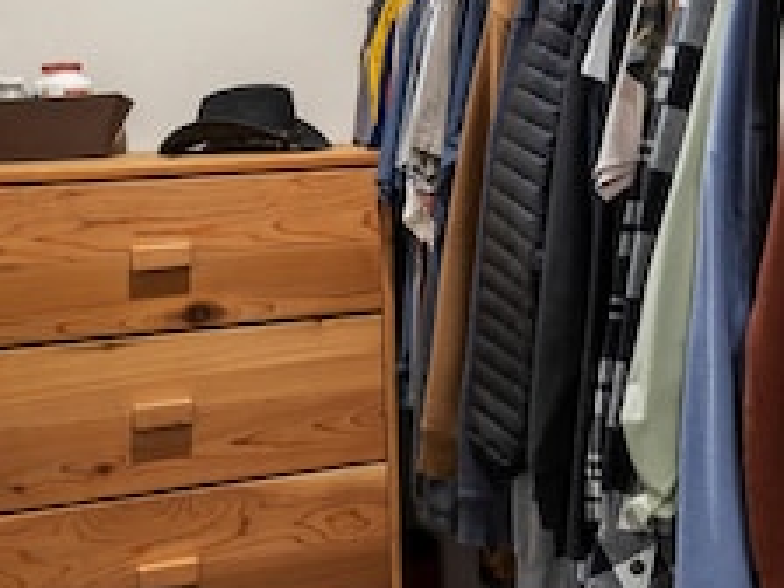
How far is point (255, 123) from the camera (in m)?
2.27
